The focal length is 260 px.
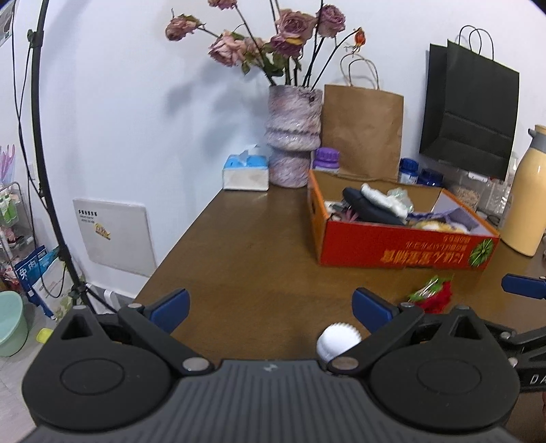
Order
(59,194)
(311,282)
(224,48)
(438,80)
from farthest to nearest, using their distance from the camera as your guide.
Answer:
(59,194) → (438,80) → (224,48) → (311,282)

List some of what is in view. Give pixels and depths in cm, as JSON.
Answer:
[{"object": "white ridged paper cup", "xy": [338, 341], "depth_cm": 21.0}]

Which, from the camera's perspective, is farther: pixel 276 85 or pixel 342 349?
pixel 276 85

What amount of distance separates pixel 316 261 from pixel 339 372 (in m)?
0.29

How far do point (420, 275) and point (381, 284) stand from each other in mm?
77

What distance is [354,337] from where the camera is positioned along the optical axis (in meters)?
0.21

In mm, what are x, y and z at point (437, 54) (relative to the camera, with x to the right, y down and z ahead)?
(421, -439, 429)

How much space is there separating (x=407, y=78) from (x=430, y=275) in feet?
1.71

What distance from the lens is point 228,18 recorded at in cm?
50.6

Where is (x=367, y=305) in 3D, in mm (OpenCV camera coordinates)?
(48, 40, 119)

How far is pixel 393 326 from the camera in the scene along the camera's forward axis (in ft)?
0.25

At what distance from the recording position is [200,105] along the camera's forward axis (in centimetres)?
64.0

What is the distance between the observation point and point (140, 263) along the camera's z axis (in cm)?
94.8

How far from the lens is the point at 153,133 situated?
69.1cm

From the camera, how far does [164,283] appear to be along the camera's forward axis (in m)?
0.29

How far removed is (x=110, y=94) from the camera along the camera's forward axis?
0.64m

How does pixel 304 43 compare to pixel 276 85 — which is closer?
pixel 304 43

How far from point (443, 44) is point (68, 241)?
169.2 cm
